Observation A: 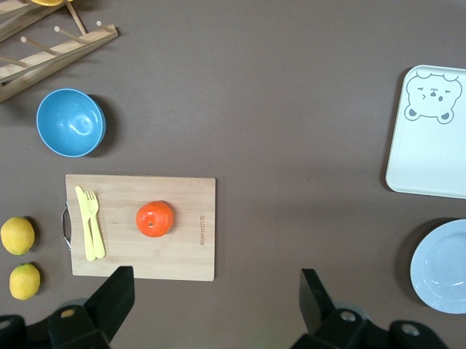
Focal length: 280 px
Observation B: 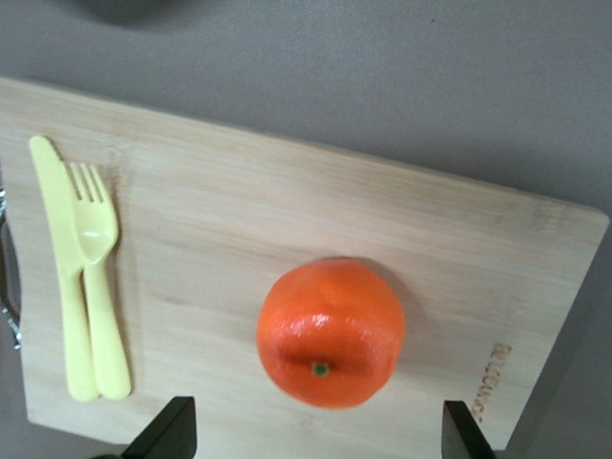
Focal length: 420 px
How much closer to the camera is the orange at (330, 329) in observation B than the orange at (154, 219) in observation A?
38 centimetres
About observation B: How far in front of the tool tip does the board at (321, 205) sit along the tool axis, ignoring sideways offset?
7 centimetres
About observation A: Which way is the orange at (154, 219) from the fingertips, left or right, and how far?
Left by 15 centimetres
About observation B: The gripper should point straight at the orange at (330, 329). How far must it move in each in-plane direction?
Right by 0 centimetres, up by 3 centimetres
